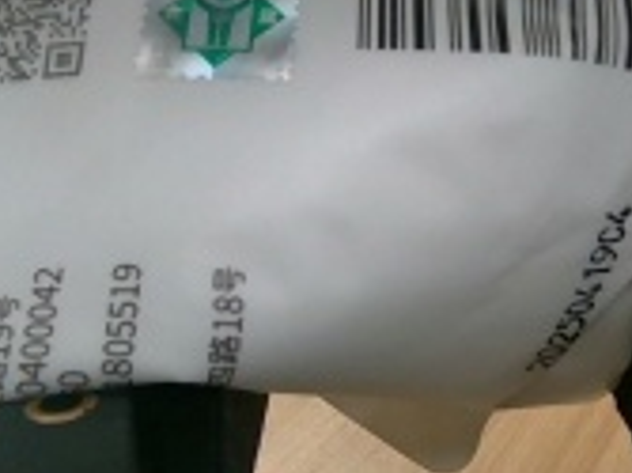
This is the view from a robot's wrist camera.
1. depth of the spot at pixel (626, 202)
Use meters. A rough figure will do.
Roughly 0.07 m from the viewpoint.
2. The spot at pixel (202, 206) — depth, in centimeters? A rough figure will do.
6 cm or so.
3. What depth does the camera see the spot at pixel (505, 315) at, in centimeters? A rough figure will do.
It's 7 cm away.
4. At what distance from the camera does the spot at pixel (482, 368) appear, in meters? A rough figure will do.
I'd estimate 0.07 m.
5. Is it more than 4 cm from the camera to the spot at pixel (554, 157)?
yes
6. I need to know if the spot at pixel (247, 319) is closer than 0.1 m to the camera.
yes
